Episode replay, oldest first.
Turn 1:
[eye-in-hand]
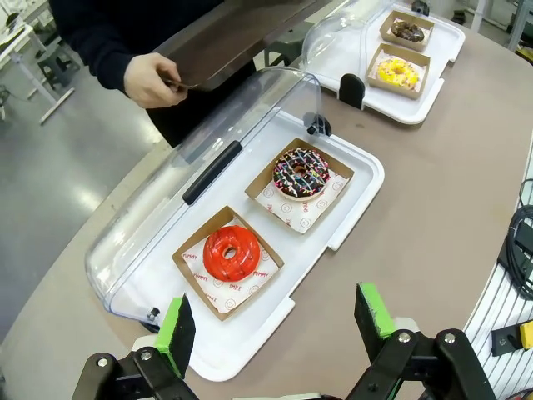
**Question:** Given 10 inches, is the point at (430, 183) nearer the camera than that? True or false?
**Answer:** False

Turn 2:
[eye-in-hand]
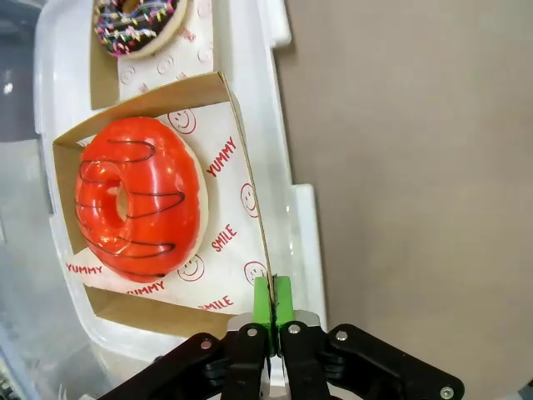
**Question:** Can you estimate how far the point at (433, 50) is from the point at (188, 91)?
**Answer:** 7 inches

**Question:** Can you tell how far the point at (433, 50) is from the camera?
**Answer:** 7 inches

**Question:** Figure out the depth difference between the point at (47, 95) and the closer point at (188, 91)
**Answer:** 5 inches

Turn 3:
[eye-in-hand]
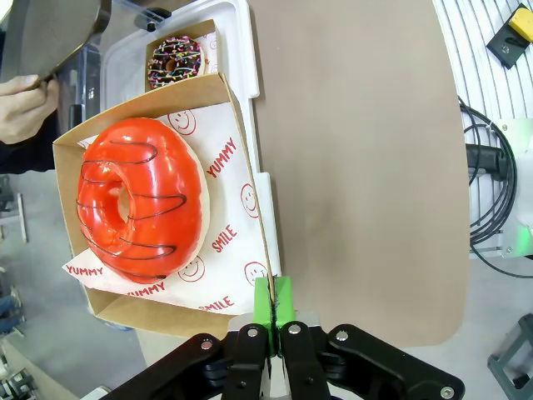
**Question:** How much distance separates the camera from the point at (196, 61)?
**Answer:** 15 inches

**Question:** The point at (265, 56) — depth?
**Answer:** 15 inches

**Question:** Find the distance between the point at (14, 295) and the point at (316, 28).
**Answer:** 170 inches

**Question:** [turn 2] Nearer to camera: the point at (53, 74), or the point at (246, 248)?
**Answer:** The point at (246, 248)

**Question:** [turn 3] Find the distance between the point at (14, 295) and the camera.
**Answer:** 109 inches

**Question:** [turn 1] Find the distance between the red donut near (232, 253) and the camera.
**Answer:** 19 inches

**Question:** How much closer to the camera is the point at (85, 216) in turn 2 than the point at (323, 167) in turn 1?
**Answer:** 14 inches

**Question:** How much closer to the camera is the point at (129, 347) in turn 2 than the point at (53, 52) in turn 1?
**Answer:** 80 inches

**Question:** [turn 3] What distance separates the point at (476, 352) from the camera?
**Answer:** 38 inches

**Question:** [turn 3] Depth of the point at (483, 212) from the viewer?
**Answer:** 16 inches

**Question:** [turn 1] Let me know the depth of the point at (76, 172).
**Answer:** 78 inches

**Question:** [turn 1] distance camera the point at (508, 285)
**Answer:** 20 inches

